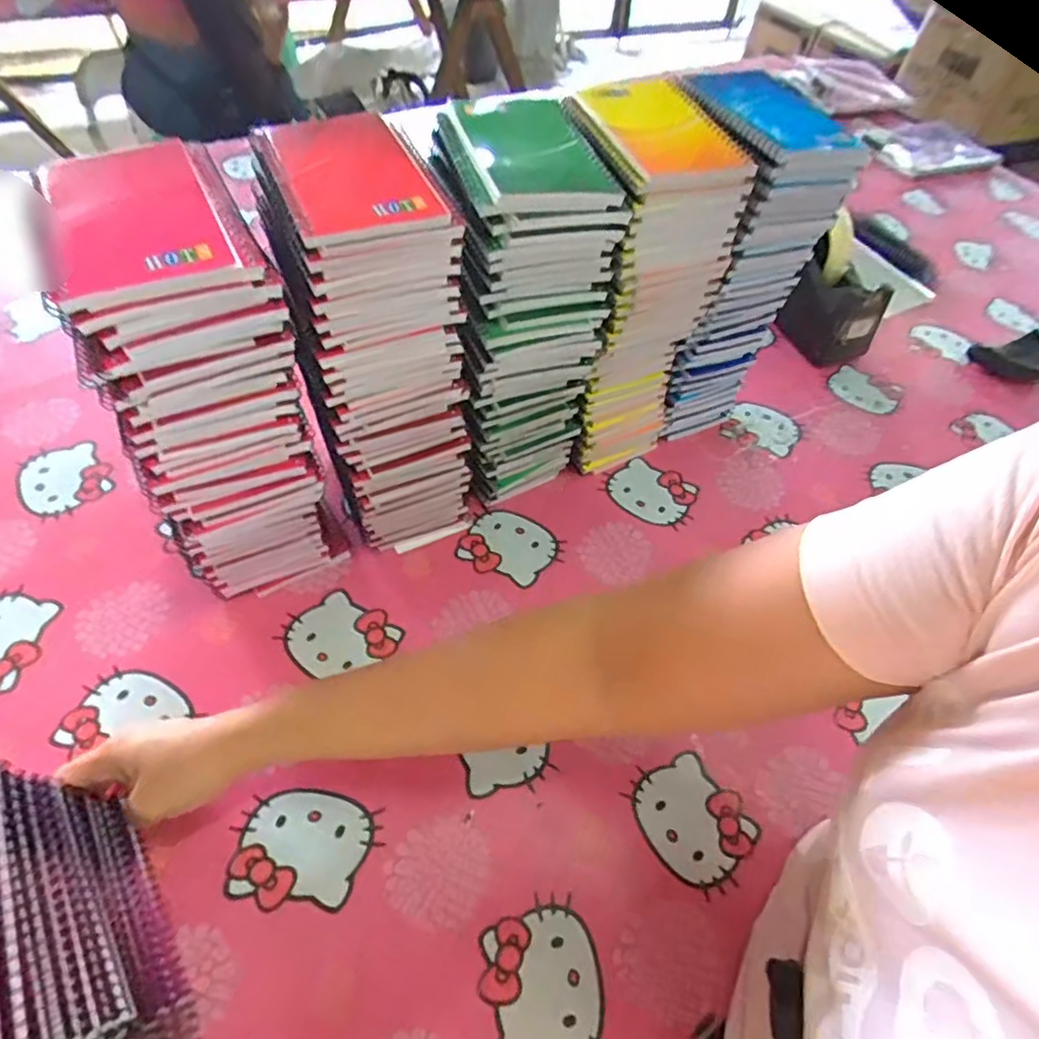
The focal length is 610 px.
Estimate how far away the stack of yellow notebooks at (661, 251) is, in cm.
53.8
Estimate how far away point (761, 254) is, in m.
0.515
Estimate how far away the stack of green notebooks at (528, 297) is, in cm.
50.9
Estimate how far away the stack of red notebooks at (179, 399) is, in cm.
42.2
